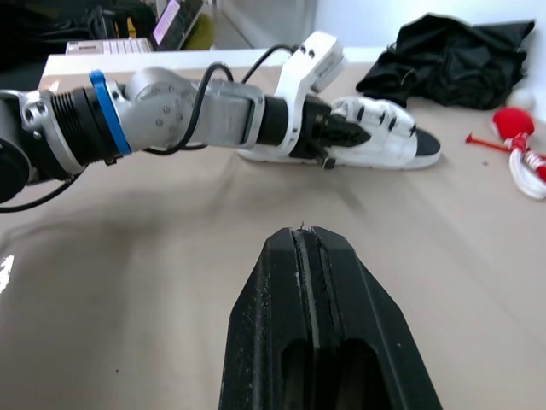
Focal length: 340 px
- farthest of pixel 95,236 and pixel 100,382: pixel 95,236
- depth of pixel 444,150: 45 centimetres
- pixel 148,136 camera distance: 26 centimetres
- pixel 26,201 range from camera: 30 centimetres
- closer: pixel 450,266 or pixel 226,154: pixel 450,266
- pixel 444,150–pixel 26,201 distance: 49 centimetres
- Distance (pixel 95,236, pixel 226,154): 17 centimetres
